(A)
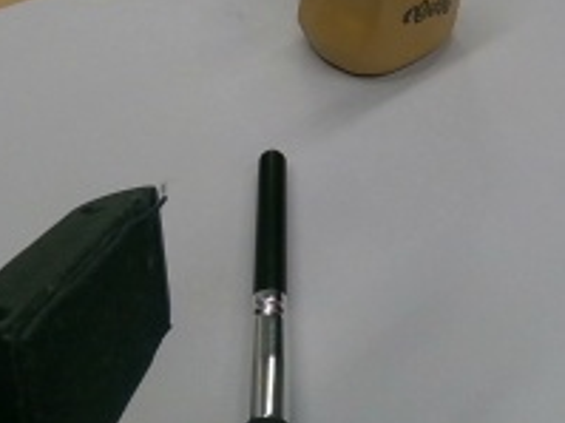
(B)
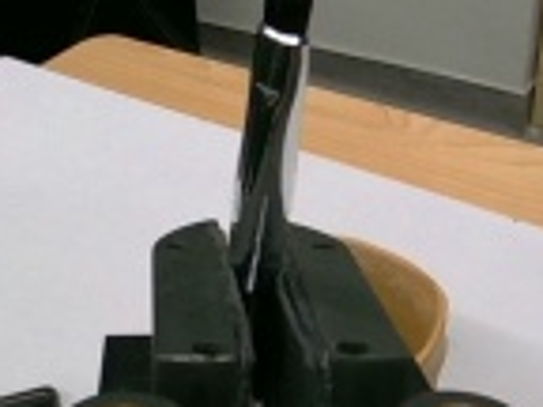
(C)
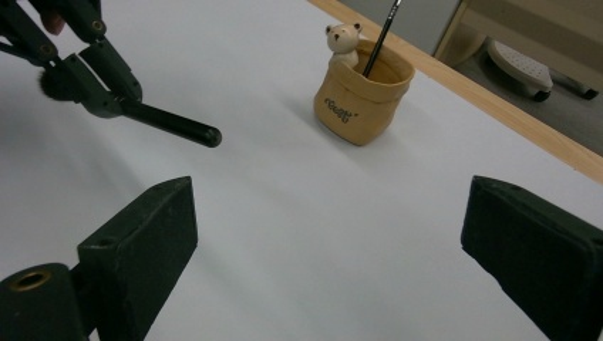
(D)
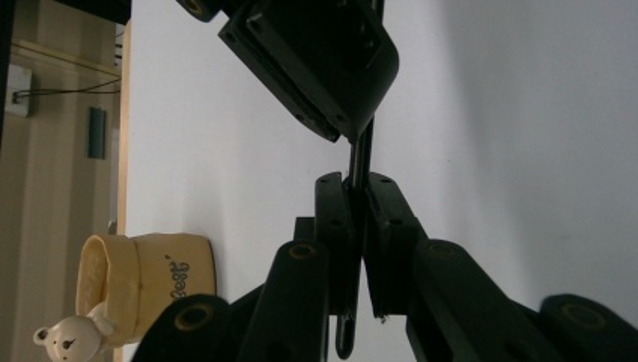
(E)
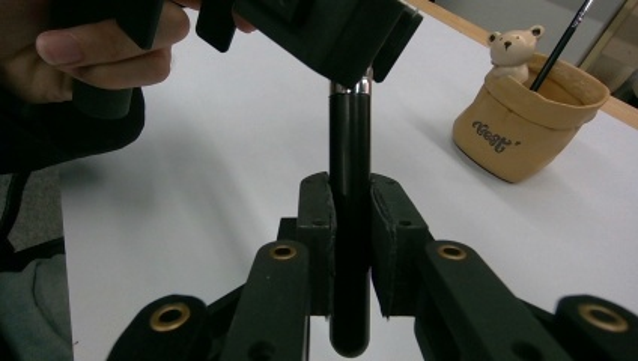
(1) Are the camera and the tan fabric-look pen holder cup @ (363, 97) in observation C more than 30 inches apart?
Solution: No
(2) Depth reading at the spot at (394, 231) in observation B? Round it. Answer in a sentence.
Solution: Measured from the camera, the spot at (394, 231) in observation B is 16 inches away.
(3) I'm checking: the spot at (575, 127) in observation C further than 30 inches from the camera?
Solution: Yes
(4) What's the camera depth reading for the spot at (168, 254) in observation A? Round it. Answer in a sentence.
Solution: Seen from the camera, the spot at (168, 254) in observation A lies at a depth of 10 inches.
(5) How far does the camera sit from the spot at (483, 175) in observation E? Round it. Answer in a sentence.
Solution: The camera sees the spot at (483, 175) in observation E at a depth of 11 inches.
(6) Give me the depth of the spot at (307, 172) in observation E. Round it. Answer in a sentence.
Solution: Relative to the camera, the spot at (307, 172) in observation E sits at a depth of 10 inches.
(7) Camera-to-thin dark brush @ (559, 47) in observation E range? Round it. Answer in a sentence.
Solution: Judging by eye, the thin dark brush @ (559, 47) in observation E is 10 inches from the camera.
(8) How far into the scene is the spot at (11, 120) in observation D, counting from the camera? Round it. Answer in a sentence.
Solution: The z-distance from the camera to the spot at (11, 120) in observation D is 46 inches.
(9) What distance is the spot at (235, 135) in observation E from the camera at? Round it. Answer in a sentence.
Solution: The distance from the camera to the spot at (235, 135) in observation E is 11 inches.
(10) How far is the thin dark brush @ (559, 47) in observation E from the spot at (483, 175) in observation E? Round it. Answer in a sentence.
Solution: As the crow flies, the thin dark brush @ (559, 47) in observation E to the spot at (483, 175) in observation E is 4 inches.
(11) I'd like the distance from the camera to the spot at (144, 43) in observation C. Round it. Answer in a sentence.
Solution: The spot at (144, 43) in observation C appears at a camera distance of 15 inches.
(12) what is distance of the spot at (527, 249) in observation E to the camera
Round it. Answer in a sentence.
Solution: Judging by eye, the spot at (527, 249) in observation E is 9 inches from the camera.
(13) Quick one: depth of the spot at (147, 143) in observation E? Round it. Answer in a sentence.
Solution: The image puts the spot at (147, 143) in observation E at a depth of 11 inches.
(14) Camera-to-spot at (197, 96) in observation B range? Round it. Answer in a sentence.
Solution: The distance from the camera to the spot at (197, 96) in observation B is 23 inches.
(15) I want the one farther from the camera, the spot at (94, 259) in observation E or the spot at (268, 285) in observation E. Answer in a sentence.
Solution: Out of the spot at (94, 259) in observation E and the spot at (268, 285) in observation E, the one further from the camera is the spot at (94, 259) in observation E.
